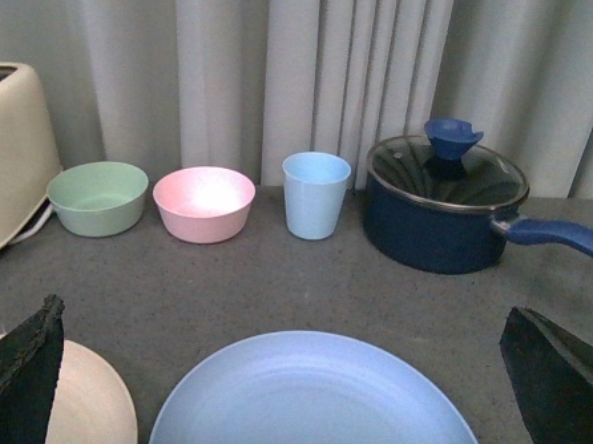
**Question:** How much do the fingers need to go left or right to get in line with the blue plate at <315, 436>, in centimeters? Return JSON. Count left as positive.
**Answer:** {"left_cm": -4.9}

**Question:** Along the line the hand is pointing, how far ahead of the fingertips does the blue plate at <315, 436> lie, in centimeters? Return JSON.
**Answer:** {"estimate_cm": 16.7}

